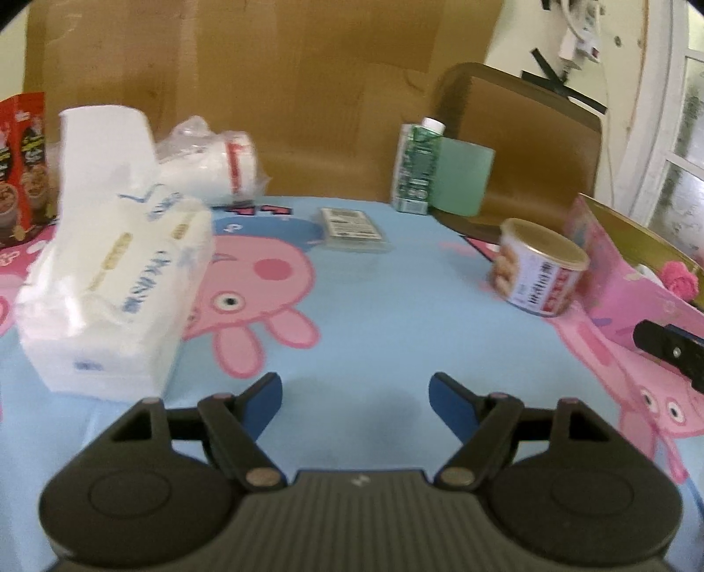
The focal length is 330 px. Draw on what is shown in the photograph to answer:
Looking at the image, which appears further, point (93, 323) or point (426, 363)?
point (426, 363)

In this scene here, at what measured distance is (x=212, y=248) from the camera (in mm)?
239

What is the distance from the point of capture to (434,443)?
14.7cm

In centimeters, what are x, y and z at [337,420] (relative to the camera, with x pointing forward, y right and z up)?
(15.1, -1.1, -5.6)

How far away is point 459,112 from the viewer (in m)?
0.40

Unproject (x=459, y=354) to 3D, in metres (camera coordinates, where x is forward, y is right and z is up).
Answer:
(0.201, 0.063, -0.032)

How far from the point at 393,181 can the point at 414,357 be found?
0.35 meters

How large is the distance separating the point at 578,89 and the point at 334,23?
0.44 m

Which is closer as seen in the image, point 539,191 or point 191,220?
point 191,220

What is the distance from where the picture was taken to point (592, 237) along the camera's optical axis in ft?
0.96

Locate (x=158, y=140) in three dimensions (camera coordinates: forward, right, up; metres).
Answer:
(0.362, -0.288, 0.233)

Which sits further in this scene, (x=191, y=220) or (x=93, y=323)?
(x=191, y=220)

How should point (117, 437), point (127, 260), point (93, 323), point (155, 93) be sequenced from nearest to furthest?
point (117, 437) → point (93, 323) → point (127, 260) → point (155, 93)

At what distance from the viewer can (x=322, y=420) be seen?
0.15 meters

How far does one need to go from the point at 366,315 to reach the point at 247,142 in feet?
0.80

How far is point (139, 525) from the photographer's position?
3.9 cm

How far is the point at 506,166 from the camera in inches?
17.84

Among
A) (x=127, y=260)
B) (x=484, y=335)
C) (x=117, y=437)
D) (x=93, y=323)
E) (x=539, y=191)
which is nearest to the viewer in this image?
(x=117, y=437)

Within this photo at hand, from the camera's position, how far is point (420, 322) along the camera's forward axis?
0.728 feet

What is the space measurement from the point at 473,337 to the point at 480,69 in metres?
0.41

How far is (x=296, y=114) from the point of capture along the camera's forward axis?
387mm

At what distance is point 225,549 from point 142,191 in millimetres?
217

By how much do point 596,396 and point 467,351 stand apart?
0.342 feet
